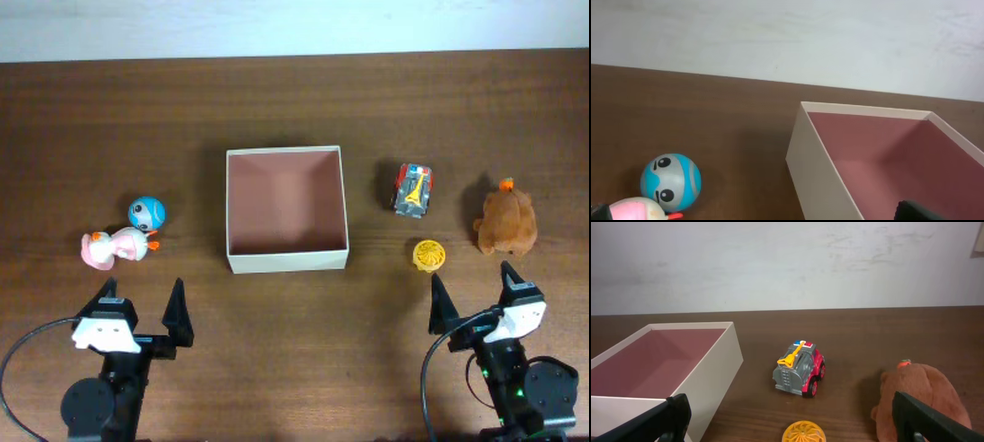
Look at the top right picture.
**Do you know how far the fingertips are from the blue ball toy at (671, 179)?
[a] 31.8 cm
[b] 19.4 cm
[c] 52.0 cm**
b

